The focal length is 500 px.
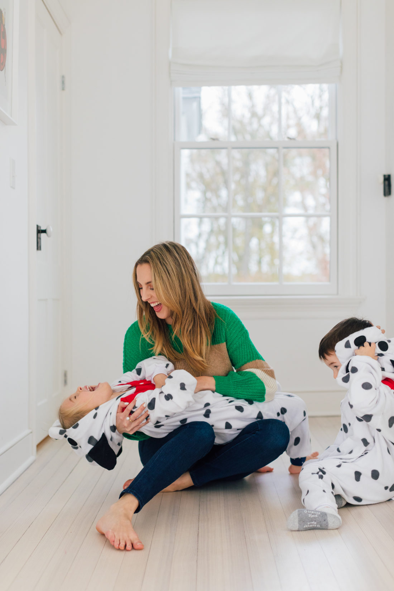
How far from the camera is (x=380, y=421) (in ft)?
5.08

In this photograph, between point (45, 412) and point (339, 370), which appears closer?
point (339, 370)

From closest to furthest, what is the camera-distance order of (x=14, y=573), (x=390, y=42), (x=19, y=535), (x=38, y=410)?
(x=14, y=573)
(x=19, y=535)
(x=38, y=410)
(x=390, y=42)

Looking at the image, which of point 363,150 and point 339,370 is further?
point 363,150

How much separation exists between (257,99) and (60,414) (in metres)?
2.29

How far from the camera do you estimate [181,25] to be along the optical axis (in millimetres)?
2969

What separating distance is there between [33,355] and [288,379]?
1521 millimetres

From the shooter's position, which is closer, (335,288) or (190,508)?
(190,508)

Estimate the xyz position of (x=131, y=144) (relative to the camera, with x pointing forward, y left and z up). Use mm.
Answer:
(2949, 387, 899)

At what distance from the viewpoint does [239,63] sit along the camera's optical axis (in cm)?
297

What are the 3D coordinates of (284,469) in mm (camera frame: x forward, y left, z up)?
(2021, -356, -710)

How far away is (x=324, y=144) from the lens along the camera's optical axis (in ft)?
9.95

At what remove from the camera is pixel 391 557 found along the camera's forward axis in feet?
4.20

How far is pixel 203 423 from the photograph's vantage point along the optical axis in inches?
63.1

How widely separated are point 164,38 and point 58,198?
1145 mm

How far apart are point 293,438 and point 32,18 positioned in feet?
6.93

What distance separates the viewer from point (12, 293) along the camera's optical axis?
197cm

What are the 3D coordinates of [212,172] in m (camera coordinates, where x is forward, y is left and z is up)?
(3.07, -0.09, 0.76)

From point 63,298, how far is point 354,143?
1.96 m

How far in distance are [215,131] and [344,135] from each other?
783 millimetres

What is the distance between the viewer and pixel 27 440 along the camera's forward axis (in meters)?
2.11

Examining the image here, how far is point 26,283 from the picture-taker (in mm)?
2146

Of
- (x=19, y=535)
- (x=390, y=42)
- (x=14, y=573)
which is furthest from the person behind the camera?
(x=390, y=42)
